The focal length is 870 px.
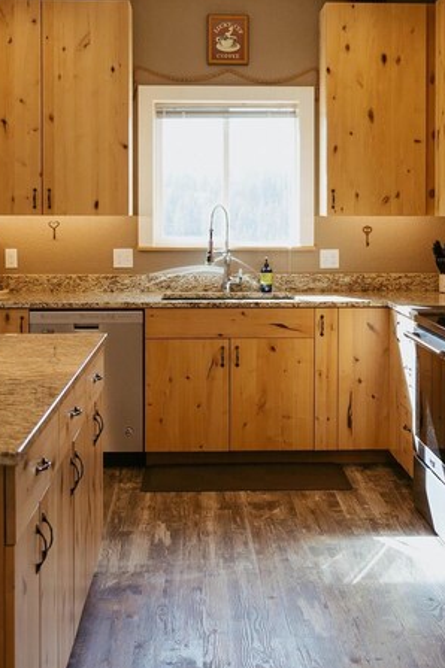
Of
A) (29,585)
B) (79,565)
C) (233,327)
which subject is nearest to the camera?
(29,585)

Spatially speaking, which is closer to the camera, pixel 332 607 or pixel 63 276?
pixel 332 607

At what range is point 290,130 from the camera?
5099 mm

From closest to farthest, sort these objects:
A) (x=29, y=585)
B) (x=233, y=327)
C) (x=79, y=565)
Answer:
1. (x=29, y=585)
2. (x=79, y=565)
3. (x=233, y=327)

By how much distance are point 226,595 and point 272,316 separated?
176 centimetres

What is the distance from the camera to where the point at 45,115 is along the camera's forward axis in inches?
186

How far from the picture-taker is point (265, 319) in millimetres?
4590

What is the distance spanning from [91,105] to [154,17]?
71 centimetres

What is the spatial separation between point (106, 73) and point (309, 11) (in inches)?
50.6

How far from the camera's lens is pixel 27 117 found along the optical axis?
15.5ft

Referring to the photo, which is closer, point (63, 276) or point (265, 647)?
point (265, 647)

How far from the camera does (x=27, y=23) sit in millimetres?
4667

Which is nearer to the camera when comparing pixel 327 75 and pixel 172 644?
pixel 172 644

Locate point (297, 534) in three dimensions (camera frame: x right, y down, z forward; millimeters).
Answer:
(318, 830, 3771)

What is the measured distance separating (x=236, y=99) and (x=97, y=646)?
3.28 meters

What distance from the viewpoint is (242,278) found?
16.5ft

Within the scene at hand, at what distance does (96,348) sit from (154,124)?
245cm

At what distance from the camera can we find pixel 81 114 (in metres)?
4.74

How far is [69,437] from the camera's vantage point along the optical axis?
2427 millimetres

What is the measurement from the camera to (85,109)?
4.73 m

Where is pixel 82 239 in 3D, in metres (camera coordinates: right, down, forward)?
(-0.82, -0.57, 5.14)

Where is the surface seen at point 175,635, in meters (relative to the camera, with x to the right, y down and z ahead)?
(-0.15, 0.94, 2.88)

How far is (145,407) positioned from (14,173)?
1.47 m
